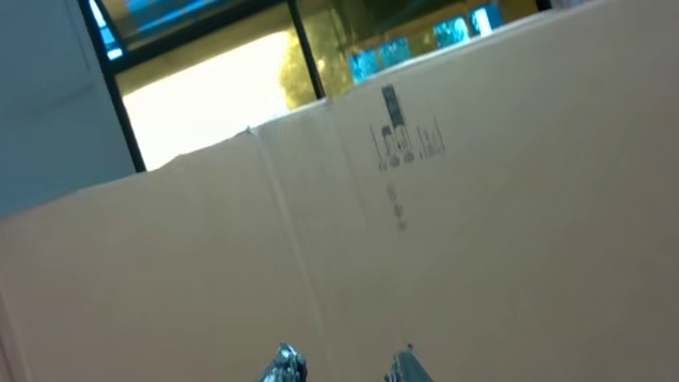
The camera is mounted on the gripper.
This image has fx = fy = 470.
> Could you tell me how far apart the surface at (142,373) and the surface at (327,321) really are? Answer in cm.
40.5 centimetres
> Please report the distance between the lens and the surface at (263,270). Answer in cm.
83.9 centimetres
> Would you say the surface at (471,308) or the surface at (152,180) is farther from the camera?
the surface at (152,180)
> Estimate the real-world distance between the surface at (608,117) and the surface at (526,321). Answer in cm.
33.0 centimetres
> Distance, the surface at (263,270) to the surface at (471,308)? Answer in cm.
36.1 centimetres
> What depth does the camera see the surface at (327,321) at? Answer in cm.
81.6 centimetres
